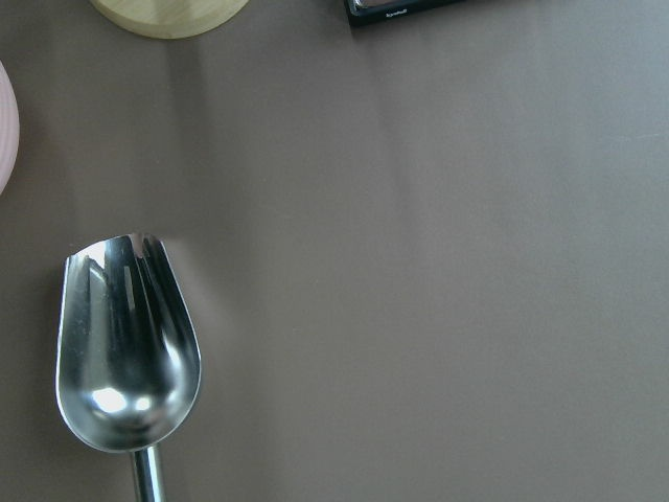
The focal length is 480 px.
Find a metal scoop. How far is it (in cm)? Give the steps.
Position in the image: (127, 357)
Edges: (122, 452), (138, 236)
Size in the image = sqrt((138 - 122)^2 + (452 - 236)^2) = 217 px
Real size ≈ 14.5 cm
Distance = focal length * real size / size in the image = 480 * 14.5 / 217 = 32.1 cm
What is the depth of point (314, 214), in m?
0.359
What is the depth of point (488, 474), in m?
0.354
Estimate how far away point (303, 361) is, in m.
0.356
